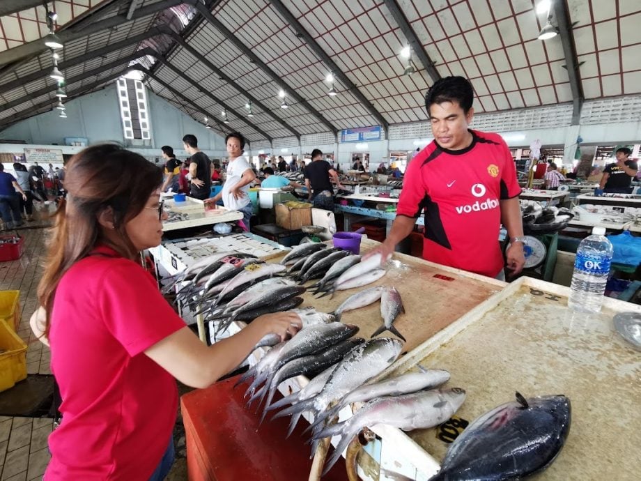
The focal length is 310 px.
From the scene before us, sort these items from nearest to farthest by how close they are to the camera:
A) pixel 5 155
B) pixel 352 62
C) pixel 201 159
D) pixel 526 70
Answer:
pixel 201 159 → pixel 526 70 → pixel 352 62 → pixel 5 155

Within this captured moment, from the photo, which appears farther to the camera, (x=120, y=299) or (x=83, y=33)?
(x=83, y=33)

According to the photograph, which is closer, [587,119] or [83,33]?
[83,33]

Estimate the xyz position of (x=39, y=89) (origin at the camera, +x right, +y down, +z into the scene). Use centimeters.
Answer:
(-1556, -835, 1734)

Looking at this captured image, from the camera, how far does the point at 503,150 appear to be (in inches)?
82.1

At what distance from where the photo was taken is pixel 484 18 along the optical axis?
10.5m

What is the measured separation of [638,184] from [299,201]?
1050 cm

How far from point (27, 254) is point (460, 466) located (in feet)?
31.4

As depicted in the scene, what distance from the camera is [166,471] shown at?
1369 mm

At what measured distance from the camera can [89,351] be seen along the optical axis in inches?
37.0

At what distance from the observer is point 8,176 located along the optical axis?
8.63 metres

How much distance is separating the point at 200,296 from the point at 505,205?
2.13 meters

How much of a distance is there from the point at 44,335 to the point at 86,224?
1.53ft

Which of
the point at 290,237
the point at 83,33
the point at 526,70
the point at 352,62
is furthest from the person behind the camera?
the point at 352,62

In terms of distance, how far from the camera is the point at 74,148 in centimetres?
2416

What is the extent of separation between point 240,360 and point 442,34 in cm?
1412

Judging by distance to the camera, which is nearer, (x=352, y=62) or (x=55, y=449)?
(x=55, y=449)

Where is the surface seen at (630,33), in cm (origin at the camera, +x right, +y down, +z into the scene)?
(908, -606, 919)

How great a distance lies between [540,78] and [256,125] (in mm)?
21323

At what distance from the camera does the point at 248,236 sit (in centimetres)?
344

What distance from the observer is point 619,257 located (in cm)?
351

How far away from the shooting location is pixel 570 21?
376 inches

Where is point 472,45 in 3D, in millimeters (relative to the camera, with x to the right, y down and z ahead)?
(5595, -7190, 11570)
